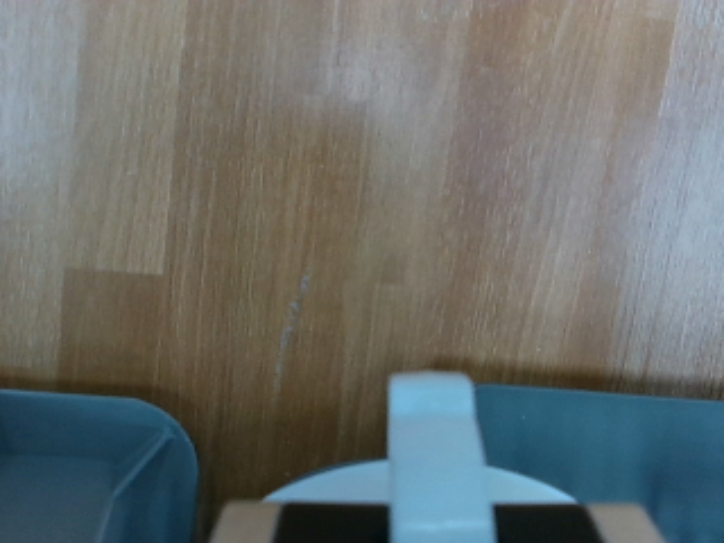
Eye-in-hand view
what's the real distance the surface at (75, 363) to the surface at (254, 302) 55 mm.
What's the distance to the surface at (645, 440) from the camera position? 221 mm.
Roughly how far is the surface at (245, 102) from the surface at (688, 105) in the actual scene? 139 mm.
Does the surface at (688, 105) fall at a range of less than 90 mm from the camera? No.
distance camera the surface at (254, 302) 212 mm.
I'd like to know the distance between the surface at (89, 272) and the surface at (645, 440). 178 mm.
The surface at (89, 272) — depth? 202 mm.
